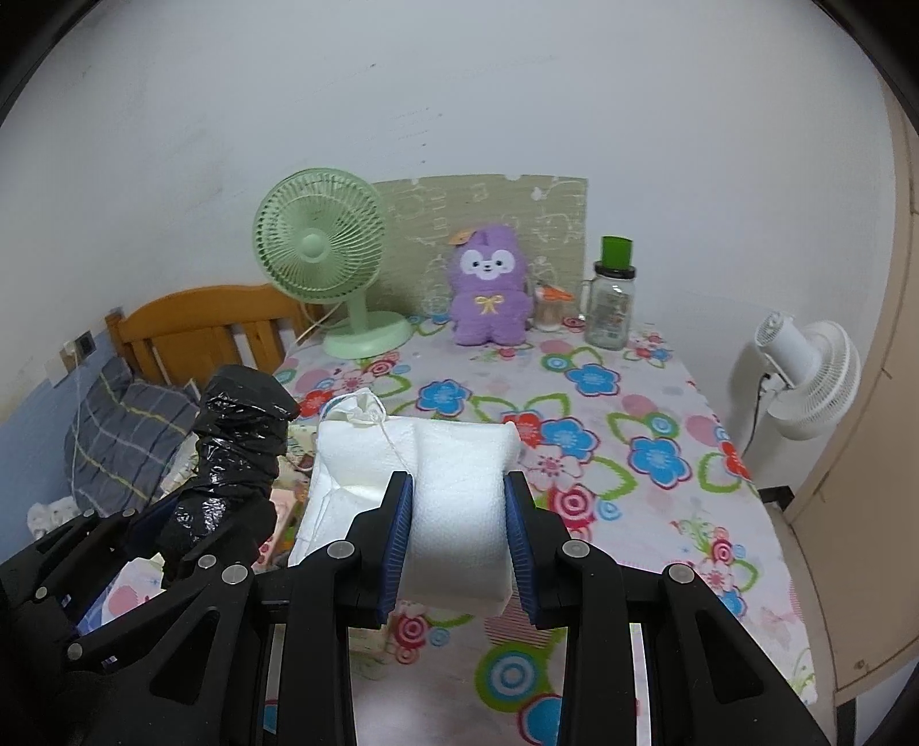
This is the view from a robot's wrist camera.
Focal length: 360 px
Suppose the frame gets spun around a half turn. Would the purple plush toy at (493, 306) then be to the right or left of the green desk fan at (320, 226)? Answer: left
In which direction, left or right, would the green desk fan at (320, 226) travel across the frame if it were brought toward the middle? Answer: right
